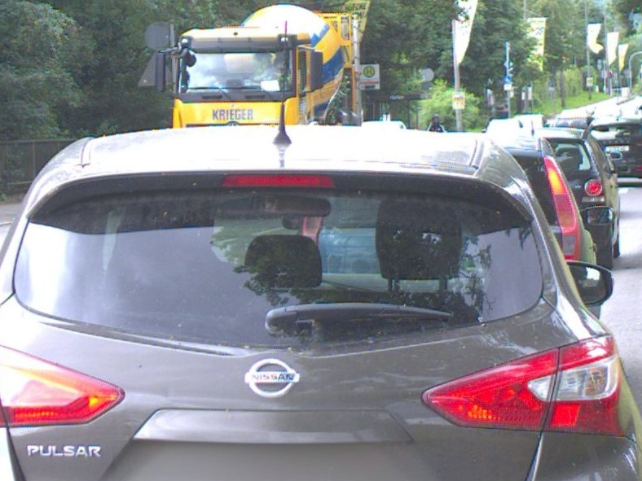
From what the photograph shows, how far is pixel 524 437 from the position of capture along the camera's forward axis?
6.15m

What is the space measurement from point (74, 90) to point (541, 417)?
56912 mm

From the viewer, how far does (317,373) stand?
6101 mm

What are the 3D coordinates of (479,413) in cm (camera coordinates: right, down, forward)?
(34, 37, 609)

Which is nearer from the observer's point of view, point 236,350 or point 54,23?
point 236,350

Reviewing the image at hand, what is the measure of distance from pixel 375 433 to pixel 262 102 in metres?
42.8

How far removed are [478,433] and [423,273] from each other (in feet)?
1.26

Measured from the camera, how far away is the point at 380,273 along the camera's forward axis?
6.14 metres

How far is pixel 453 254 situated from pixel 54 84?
161 feet

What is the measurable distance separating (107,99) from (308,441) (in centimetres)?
5978

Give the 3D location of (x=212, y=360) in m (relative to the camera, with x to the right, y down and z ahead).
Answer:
(-0.24, 0.26, 6.10)

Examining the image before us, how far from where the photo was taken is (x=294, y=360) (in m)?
6.12

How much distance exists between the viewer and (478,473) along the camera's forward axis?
19.9 feet

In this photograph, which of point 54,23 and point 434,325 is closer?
point 434,325

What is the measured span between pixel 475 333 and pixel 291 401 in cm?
47

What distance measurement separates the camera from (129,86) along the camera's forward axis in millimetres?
68377

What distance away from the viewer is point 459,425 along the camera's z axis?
20.0 feet

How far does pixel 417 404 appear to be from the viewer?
611cm

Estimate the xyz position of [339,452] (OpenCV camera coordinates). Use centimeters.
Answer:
(4, 45, 600)

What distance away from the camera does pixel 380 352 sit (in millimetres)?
6144
